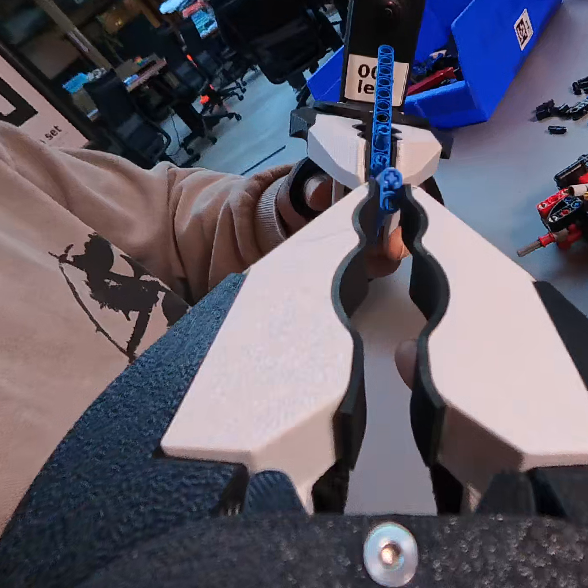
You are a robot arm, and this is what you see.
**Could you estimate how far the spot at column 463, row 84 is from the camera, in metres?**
0.37 metres

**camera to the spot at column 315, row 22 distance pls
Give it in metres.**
2.87 metres

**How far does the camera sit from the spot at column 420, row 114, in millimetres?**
432 millimetres

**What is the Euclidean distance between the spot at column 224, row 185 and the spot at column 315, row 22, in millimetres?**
2996 millimetres

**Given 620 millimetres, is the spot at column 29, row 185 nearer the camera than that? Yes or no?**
yes

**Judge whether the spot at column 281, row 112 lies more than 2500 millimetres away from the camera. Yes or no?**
yes

